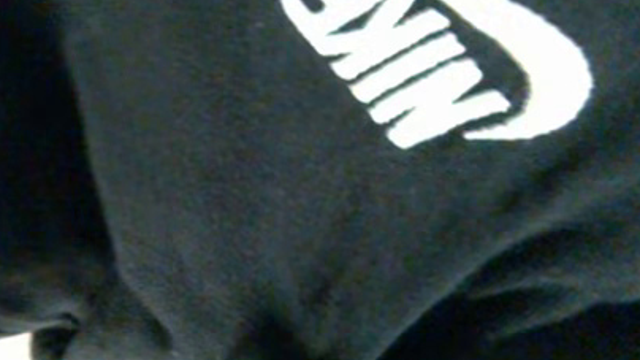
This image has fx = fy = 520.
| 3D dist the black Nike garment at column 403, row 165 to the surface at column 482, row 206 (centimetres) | 1.7 |
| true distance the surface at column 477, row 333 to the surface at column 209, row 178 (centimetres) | 6.6 |
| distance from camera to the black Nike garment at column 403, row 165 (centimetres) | 10.1 |
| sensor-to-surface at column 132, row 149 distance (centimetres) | 10.5 |
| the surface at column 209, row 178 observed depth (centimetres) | 10.2 |
